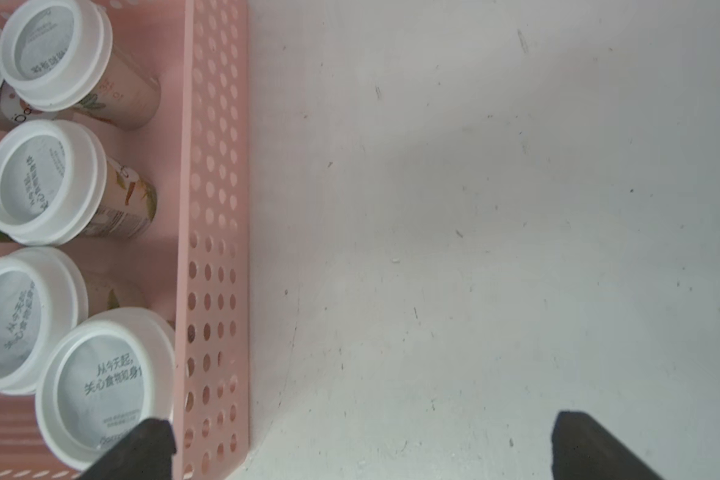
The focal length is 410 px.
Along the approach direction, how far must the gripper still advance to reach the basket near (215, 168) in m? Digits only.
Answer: 0.164
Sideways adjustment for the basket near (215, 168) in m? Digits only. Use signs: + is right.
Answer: -0.073
